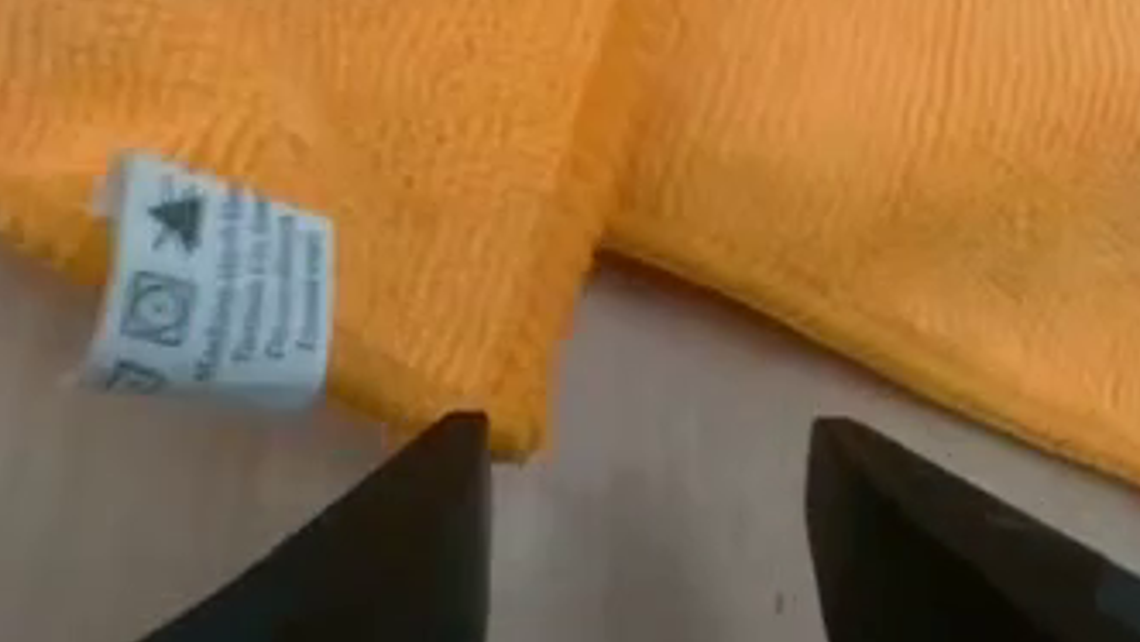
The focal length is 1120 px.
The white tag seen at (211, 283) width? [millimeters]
20 millimeters
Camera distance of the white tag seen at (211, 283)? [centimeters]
10.6 centimeters
